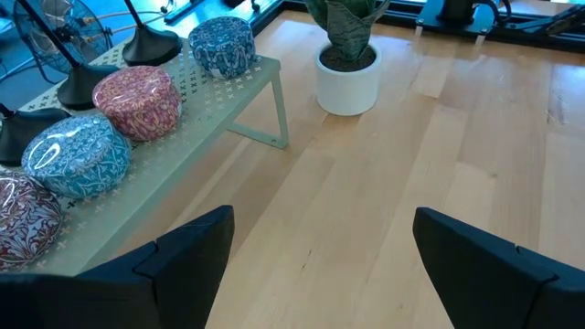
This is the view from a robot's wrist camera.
> Does moving the stand seen at (155,46) to the image centre require decreasing its x-coordinate?
A) no B) yes
A)
> If this photo were cut into a left photo and a right photo, which one, right or left, would the stand seen at (155,46) mostly be missing from?
A) left B) right
B)
